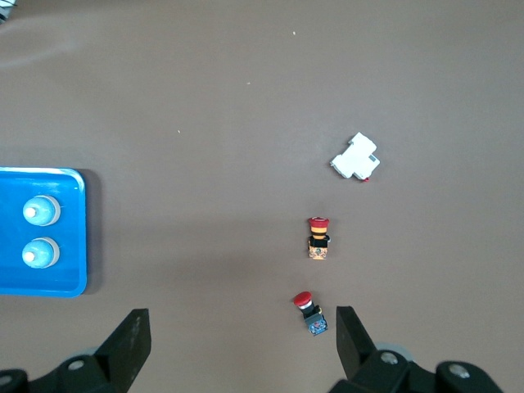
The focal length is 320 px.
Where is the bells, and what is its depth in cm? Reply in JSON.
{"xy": [41, 211], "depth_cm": 62.4}
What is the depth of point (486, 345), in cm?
62.0
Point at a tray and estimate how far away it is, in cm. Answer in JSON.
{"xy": [74, 184], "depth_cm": 65.3}
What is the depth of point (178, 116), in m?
0.631
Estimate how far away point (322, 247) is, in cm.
60.2
